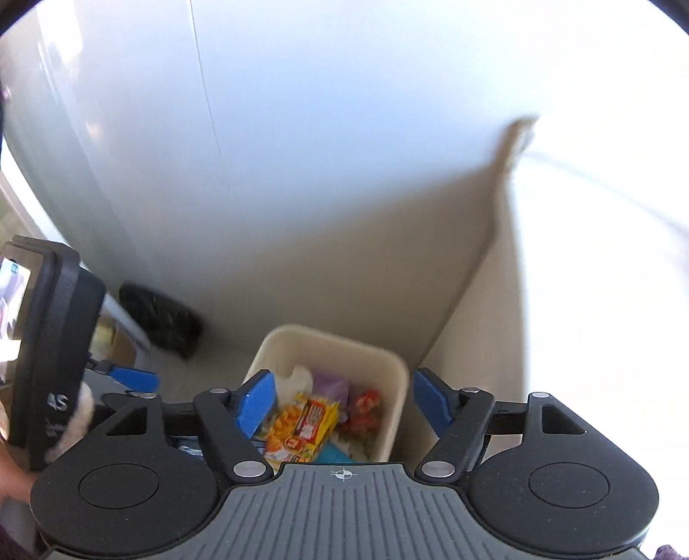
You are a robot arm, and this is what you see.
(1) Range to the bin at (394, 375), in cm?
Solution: 47.2 cm
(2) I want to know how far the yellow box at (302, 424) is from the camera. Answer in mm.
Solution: 417 mm
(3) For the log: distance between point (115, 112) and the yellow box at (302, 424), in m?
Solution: 0.526 m
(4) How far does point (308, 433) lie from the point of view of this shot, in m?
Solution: 0.409 m
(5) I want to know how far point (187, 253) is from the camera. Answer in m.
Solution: 0.558 m
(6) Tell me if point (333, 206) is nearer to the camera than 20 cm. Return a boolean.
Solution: false
